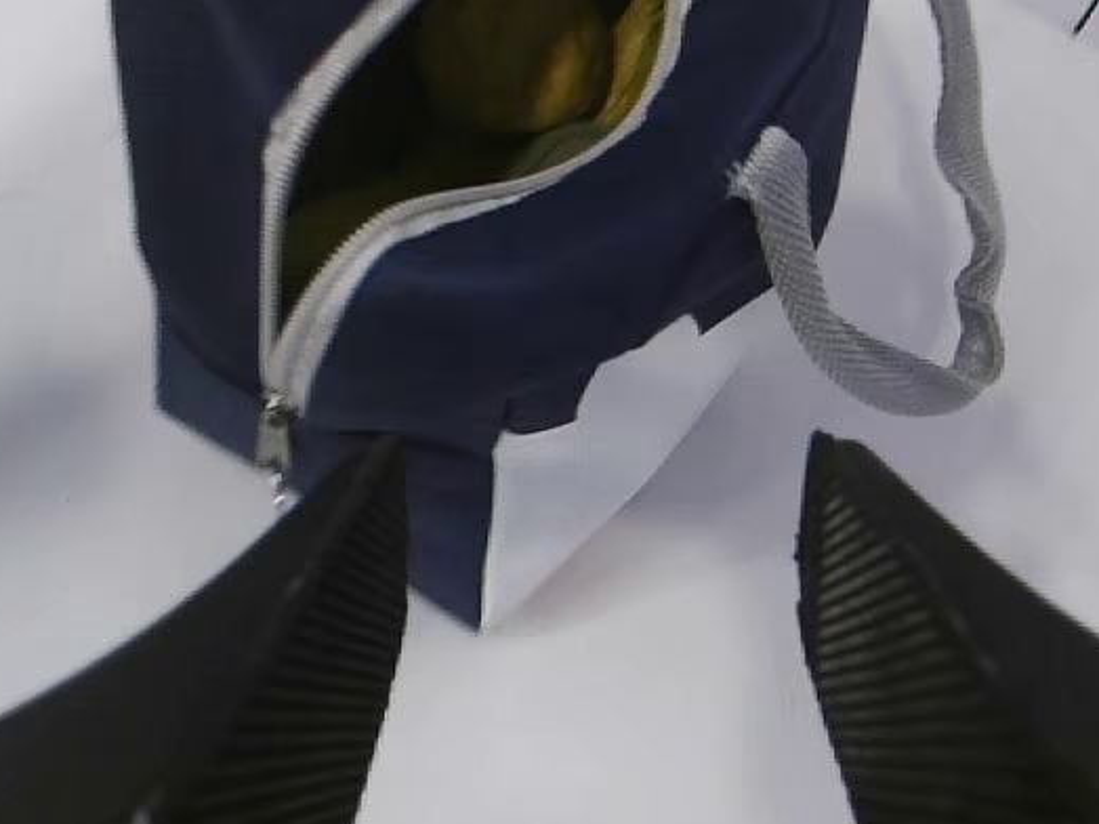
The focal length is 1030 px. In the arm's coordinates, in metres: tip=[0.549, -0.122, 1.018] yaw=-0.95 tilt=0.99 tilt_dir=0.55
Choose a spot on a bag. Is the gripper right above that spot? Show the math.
Bag: at (568, 282)
Where the gripper would land: (502, 775)
Gap right in the picture ≈ 0.001 m
Gap up in the picture ≈ 0.063 m
Picture right, in the arm's axes = (cos(yaw), sin(yaw)) = (cos(-0.95), sin(-0.95)) = (0.582, -0.813)
Picture up, in the arm's axes = (-sin(yaw), cos(yaw)) = (0.813, 0.582)
Move = gap right · picture right + gap up · picture up = 0.001 · (0.582, -0.813) + 0.063 · (0.813, 0.582) = (0.052, 0.036) m
Goal = tip + move = (0.549, -0.122) + (0.052, 0.036) = (0.601, -0.086) m
Length of the move = √(0.052² + 0.036²) = 0.063 m
Lined up (within 0.02 m)? 0.063 ≥ 0.02, so no
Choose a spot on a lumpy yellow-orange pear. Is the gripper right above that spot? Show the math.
Lumpy yellow-orange pear: at (511, 30)
Where the gripper would land: (502, 775)
Gap right in the picture ≈ -0.010 m
Gap up in the picture ≈ 0.238 m
Picture right, in the arm's axes = (cos(yaw), sin(yaw)) = (cos(-0.95), sin(-0.95)) = (0.582, -0.813)
Picture up, in the arm's axes = (-sin(yaw), cos(yaw)) = (0.813, 0.582)
Move = gap right · picture right + gap up · picture up = -0.010 · (0.582, -0.813) + 0.238 · (0.813, 0.582) = (0.188, 0.147) m
Goal = tip + move = (0.549, -0.122) + (0.188, 0.147) = (0.737, 0.025) m
Length of the move = √(0.188² + 0.147²) = 0.239 m
Lined up (within 0.02 m)? 0.239 ≥ 0.02, so no
